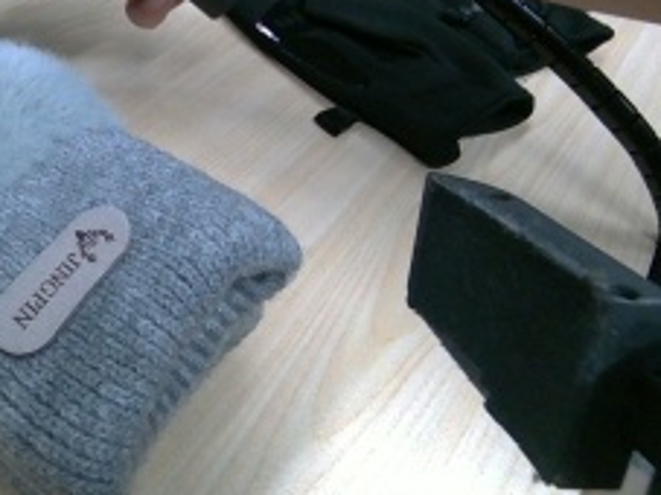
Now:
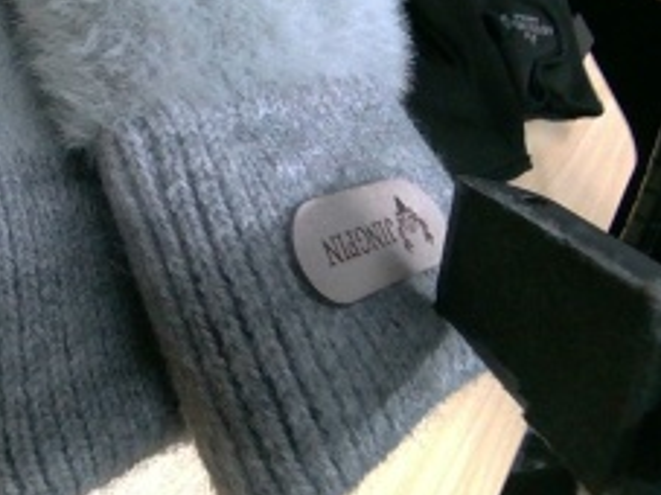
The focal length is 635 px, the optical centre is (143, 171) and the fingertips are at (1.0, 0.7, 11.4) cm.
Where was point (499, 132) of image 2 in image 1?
[486, 86]
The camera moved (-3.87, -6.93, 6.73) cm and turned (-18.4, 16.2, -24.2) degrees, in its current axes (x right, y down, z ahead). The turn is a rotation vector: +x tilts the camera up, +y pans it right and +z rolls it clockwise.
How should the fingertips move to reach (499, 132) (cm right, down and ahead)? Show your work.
Same point in image 1: (486, 86)
Lens distortion: small
Without the rotation = (486, 86) rotated by (18.4, -16.2, 24.2) degrees = (342, 0)
Parallax in x = 342 - 499 = -157 px
Pixels from centre = 342 - 143 = 199 px
Depth = (focal length × move right - pixels from centre × move ahead) / parallax = (635 × (-3.87) - 199 × 6.73) / (-157) = (-2457.45 - 1339.27) / (-157) = -3796.72 / (-157) = 24.2 cm
Right of the camera = (x - centre x) × depth / focal length = (499 - 143) × 24.2 / 635 = 13.6 cm
Down from the camera = (y - centre y) × depth / focal length = (132 - 171) × 24.2 / 635 = -1.5 cm
Offset = (right, down, depth) - fingertips = (13.6, -1.5, 24.2) - (1.0, 0.7, 11.4) = (12.6, -2.2, 12.8) cm
Would the fingertips close on that exact spot? no
